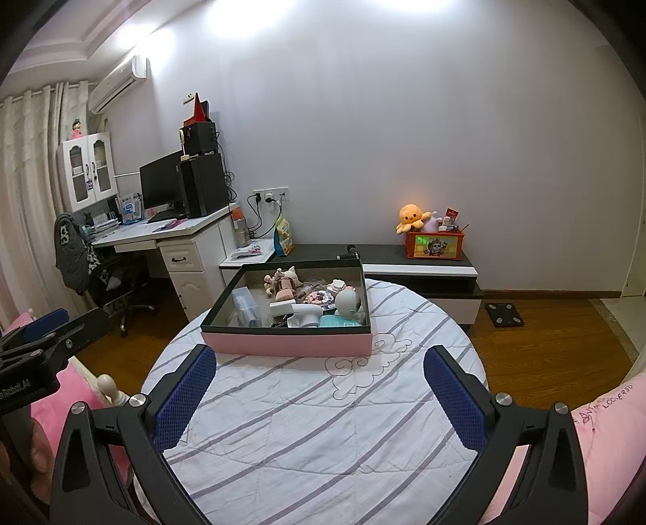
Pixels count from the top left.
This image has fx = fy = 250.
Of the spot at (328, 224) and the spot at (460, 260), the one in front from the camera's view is the spot at (460, 260).
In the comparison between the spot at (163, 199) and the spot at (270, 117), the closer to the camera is the spot at (270, 117).
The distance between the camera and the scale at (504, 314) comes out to 1.33 m.
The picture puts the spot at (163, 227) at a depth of 1.30 m.
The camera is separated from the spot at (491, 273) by 1.46 m.
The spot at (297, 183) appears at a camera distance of 1.48 m.
